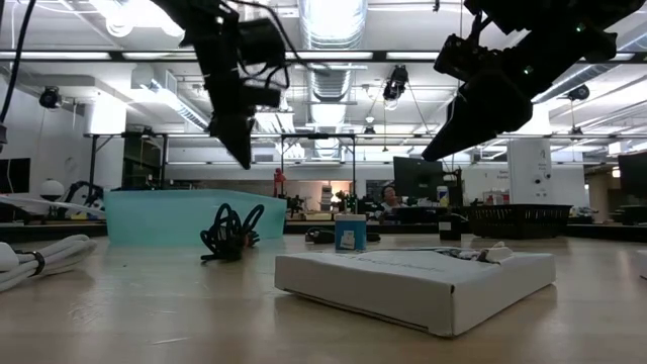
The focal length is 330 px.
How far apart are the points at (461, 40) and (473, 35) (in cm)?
1.2
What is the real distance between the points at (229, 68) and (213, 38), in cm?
4.5
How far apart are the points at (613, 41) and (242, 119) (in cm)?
42.6
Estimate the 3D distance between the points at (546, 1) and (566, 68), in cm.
7.0
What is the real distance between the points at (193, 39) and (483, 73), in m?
0.392
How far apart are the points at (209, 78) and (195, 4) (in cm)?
10.1
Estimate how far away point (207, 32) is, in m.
0.482
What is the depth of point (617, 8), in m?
0.337
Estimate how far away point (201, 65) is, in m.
0.496
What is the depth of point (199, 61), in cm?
49.5
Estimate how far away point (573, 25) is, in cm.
32.6
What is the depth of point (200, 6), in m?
0.471
